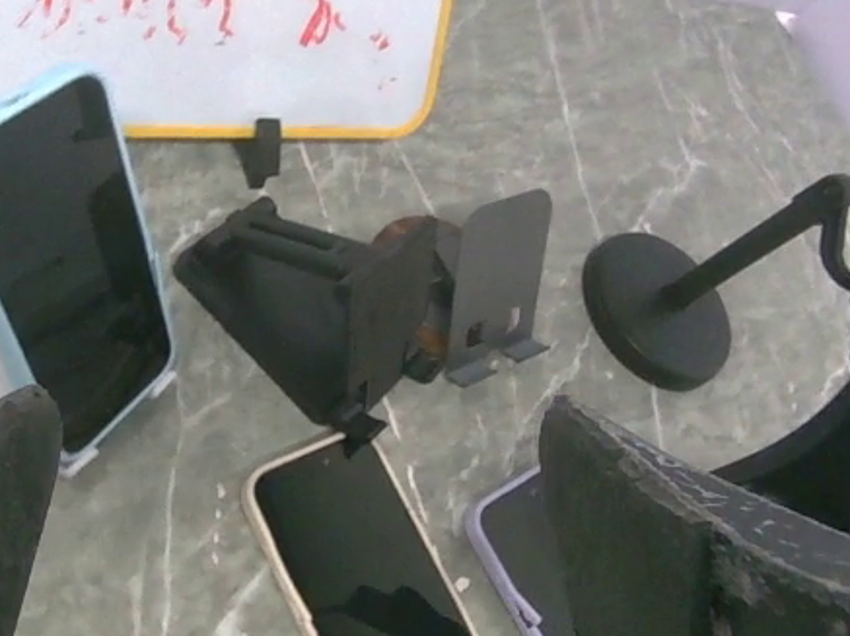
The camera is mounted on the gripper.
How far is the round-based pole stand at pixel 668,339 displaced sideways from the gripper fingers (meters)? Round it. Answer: Right by 0.22 meters.
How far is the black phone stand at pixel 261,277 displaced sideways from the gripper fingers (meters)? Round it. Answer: Left by 0.03 meters.
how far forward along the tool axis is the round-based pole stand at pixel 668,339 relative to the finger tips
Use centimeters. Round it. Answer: About 24 centimeters.
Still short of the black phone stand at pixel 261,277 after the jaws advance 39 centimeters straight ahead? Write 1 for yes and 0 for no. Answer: 0
